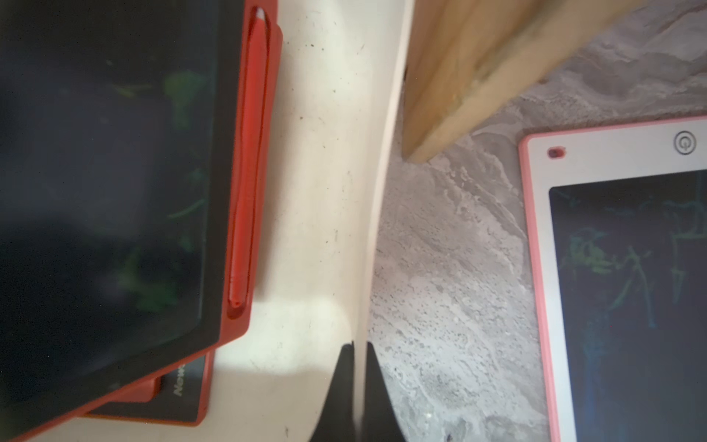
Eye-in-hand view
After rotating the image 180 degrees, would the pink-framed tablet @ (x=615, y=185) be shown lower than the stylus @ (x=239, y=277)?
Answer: Yes
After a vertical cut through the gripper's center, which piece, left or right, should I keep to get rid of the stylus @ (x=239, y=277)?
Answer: Right
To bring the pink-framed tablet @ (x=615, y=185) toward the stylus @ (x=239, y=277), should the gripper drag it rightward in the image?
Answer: No
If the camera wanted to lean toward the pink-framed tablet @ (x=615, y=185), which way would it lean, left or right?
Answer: Right
